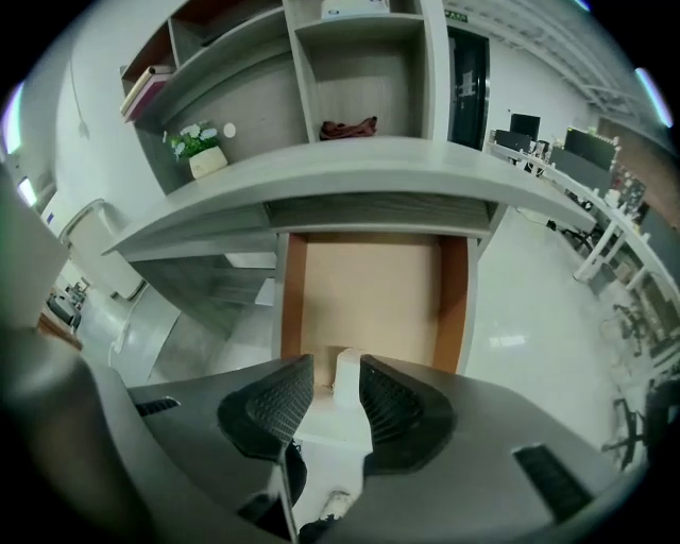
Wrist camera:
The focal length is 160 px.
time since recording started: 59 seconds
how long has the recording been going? it's been going for 59 seconds.
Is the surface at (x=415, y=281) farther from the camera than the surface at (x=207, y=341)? no
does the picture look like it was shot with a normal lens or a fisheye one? fisheye, with dark corners
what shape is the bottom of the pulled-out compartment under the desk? it's roughly rectangular.
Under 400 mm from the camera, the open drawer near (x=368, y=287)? yes
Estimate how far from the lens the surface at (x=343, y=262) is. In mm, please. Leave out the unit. 182
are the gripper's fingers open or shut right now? they're partly open, with a gap between the tips.
